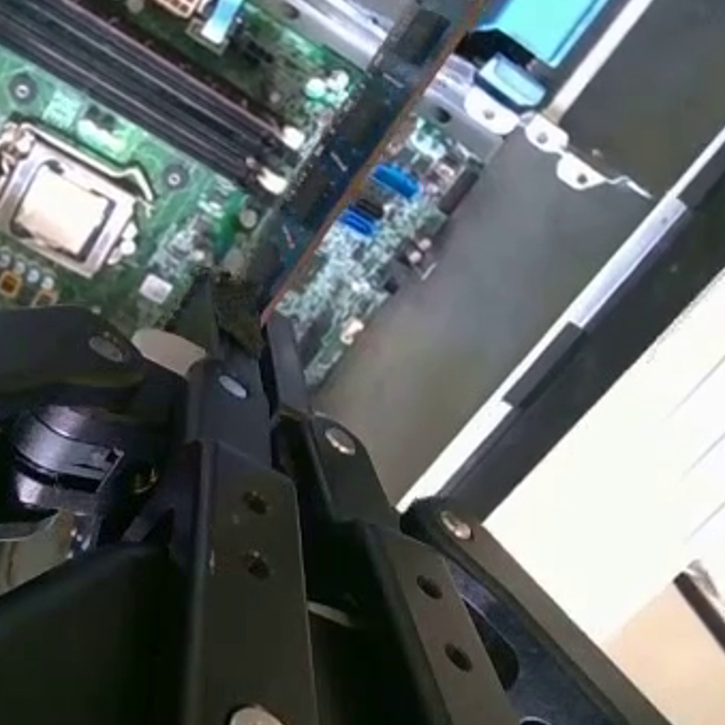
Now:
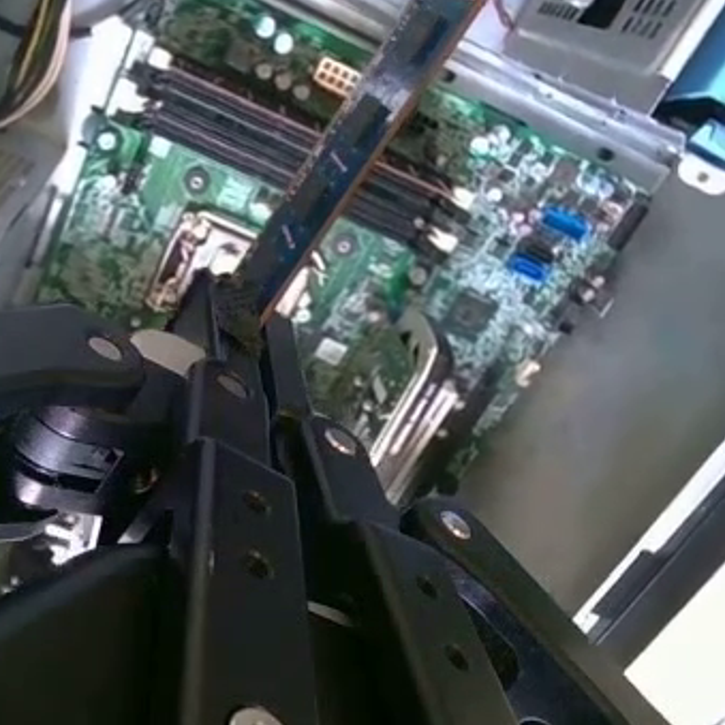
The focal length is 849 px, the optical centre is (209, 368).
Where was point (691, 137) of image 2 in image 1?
[480, 71]
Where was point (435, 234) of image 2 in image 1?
[264, 175]
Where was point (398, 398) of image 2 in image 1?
hidden
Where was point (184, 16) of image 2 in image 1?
out of view
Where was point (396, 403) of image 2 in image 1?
hidden
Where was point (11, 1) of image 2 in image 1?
out of view
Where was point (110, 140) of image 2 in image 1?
out of view
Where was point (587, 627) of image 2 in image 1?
hidden
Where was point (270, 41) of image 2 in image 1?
out of view
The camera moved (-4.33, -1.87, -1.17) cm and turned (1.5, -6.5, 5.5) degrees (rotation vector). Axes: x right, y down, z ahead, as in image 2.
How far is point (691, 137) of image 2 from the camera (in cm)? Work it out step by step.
Same point in image 1: (480, 71)
Lens distortion: small
Without the rotation = (480, 71) rotated by (-1.5, 6.5, -5.5) degrees = (557, 54)
Disparity in x = 557 − 691 = -134 px
Pixels from centre = 557 − 209 = 348 px
Depth = (focal length × move right − pixels from centre × move ahead) ÷ disparity = (849 × (-4.33) − 348 × (-1.17)) ÷ (-134) = (-3676.17 − (-407.16)) ÷ (-134) = -3269.01 ÷ (-134) = 24.4 cm
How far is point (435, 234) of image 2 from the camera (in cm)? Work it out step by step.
Same point in image 1: (264, 175)
Lens distortion: small
Without the rotation = (264, 175) rotated by (-1.5, 6.5, -5.5) degrees = (343, 187)
Disparity in x = 343 − 435 = -92 px
Pixels from centre = 343 − 209 = 134 px
Depth = (focal length × move right − pixels from centre × move ahead) ÷ disparity = (849 × (-4.33) − 134 × (-1.17)) ÷ (-92) = (-3676.17 − (-156.78)) ÷ (-92) = -3519.39 ÷ (-92) = 38.3 cm
